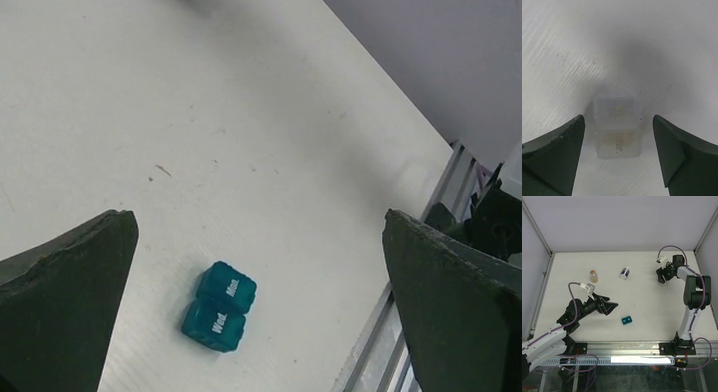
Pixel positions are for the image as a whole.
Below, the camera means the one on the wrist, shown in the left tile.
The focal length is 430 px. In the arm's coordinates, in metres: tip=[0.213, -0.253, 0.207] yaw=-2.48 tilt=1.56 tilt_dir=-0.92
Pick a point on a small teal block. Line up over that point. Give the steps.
Small teal block: pixel (217, 306)
Going straight down, the gripper lands at: (99, 349)
Error right in the image: about 0.070 m
Error up in the image: about 0.036 m
Image right, in the arm's axes = (cos(yaw), sin(yaw)) = (cos(-2.48), sin(-2.48)) = (-0.789, -0.614)
Image up, in the arm's axes = (-sin(yaw), cos(yaw)) = (0.614, -0.789)
Move = error right * image right + error up * image up = 0.070 * (-0.789, -0.614) + 0.036 * (0.614, -0.789) = (-0.033, -0.071) m
Target = tip + move = (0.213, -0.253) + (-0.033, -0.071) = (0.180, -0.324) m
Length of the move = sqrt((-0.033)^2 + (-0.071)^2) = 0.078 m
Already lined up (within 0.02 m)? 0.078 >= 0.02, so no
